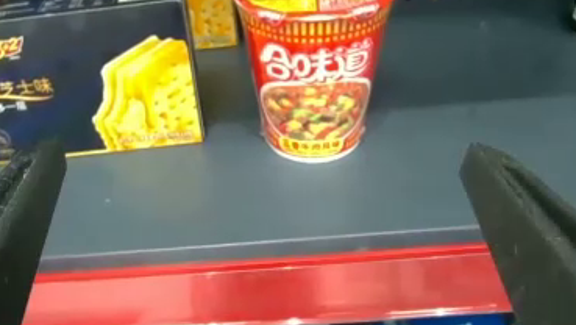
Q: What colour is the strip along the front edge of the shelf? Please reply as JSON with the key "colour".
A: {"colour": "red"}
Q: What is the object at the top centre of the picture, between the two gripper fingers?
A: It is a cup of instant noodles.
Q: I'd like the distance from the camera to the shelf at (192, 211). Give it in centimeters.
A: 29.5 cm
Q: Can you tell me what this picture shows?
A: A gripper's two dark fingers reach toward a grey shelf with a red front edge, where packaged foods are on display.
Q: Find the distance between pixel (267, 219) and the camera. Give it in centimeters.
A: 29.1 cm
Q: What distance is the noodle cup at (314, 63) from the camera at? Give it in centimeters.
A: 28.3 cm
